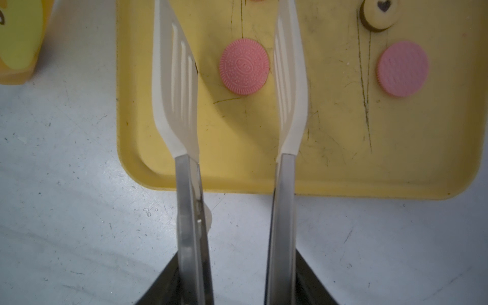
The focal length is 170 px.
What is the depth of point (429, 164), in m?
0.159
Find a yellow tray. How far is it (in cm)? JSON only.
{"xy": [397, 147], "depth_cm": 15.7}
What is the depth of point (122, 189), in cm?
15.5
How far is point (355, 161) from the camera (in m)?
0.157
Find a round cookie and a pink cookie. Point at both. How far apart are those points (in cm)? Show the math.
Round cookie: pixel (378, 12), depth: about 14.3 cm
Pink cookie: pixel (402, 68), depth: about 14.9 cm
Offset across the image: about 4.9 cm
Depth offset = 14.9 - 14.3 = 0.6 cm
Straight-line distance = sqrt(offset across the image^2 + depth offset^2) = sqrt(4.9^2 + 0.6^2) = 4.9 cm
